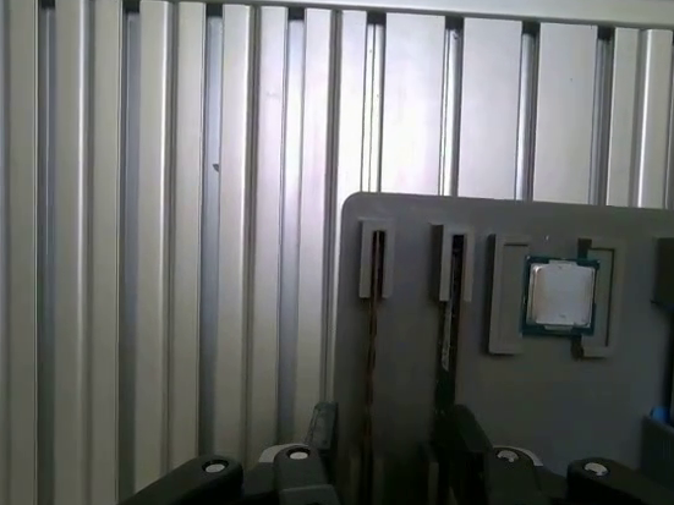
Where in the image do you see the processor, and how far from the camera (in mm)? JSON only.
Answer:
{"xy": [560, 297], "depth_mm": 224}

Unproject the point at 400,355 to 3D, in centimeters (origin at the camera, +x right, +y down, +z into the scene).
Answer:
(3.1, 5.1, 23.5)

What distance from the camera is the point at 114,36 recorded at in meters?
0.242

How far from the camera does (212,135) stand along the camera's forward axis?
0.797 feet

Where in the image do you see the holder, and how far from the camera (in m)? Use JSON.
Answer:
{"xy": [542, 400], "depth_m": 0.236}

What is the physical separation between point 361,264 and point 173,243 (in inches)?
3.78

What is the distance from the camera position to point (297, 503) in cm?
8.7

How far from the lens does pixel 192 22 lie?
0.795 feet

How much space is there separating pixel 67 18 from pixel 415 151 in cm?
18.1

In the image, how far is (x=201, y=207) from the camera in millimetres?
243

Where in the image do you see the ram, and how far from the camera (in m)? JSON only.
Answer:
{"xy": [372, 374], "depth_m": 0.232}

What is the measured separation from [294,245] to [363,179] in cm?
4.8

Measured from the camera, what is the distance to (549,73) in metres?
0.241

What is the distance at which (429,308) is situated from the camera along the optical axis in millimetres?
234

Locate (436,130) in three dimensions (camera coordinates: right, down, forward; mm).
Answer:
(50, -61, 242)

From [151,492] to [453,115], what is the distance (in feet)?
0.693

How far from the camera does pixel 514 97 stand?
0.792 feet
